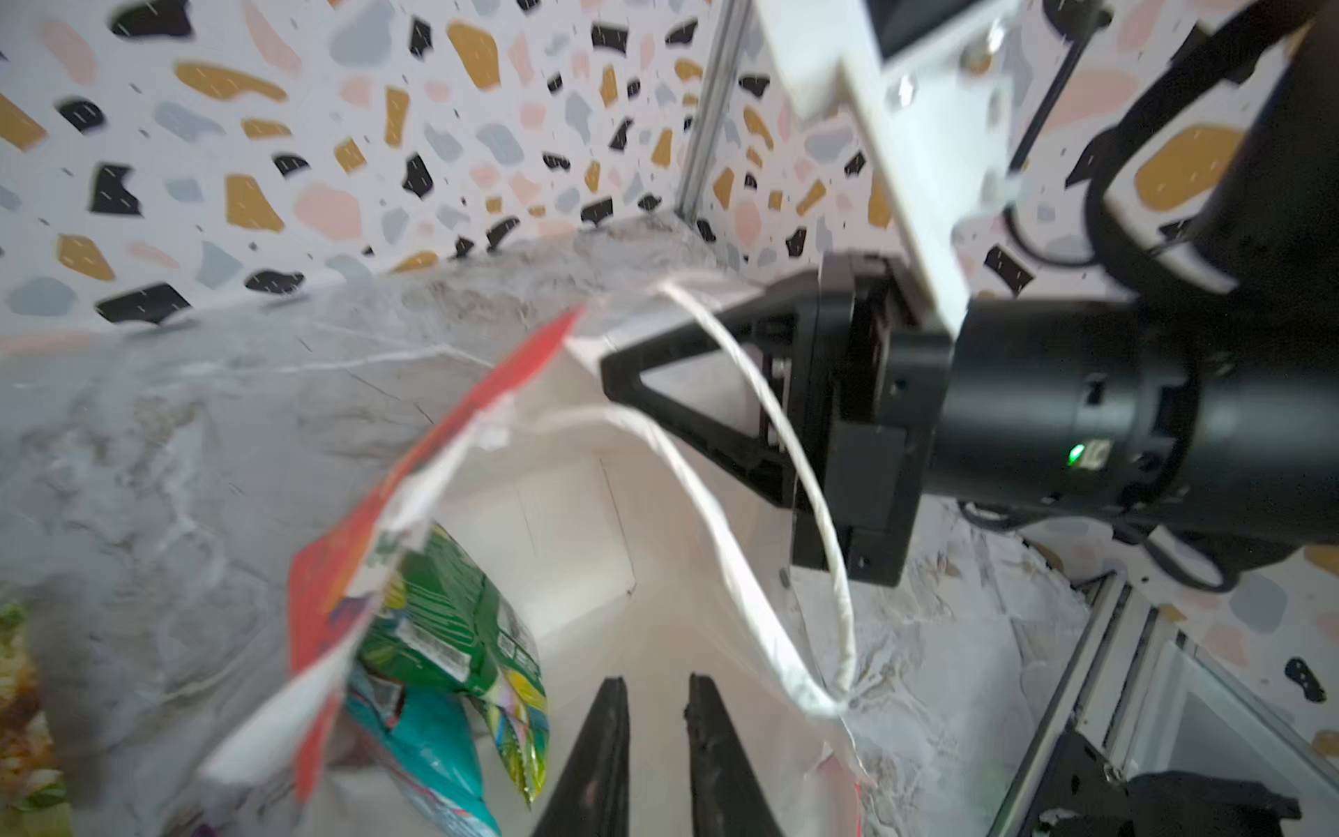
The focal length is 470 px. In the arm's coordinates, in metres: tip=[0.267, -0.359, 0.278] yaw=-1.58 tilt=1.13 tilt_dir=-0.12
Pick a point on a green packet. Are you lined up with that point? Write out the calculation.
Green packet: at (448, 622)
Where the gripper would land if it went straight down: (561, 794)
Offset right in the picture ≈ -0.073 m
Offset up in the picture ≈ 0.063 m
Picture right, in the arm's axes = (cos(yaw), sin(yaw)) = (cos(-1.58), sin(-1.58)) = (-0.009, -1.000)
Picture up, in the arm's axes = (-sin(yaw), cos(yaw)) = (1.000, -0.009)
Move = offset right × picture right + offset up × picture up = -0.073 × (-0.009, -1.000) + 0.063 × (1.000, -0.009) = (0.064, 0.072) m
Target = tip + move = (0.267, -0.359) + (0.064, 0.072) = (0.331, -0.287) m
Length of the move = √(0.064² + 0.072²) = 0.096 m
Lined up (within 0.02 m)? 0.096 ≥ 0.02, so no
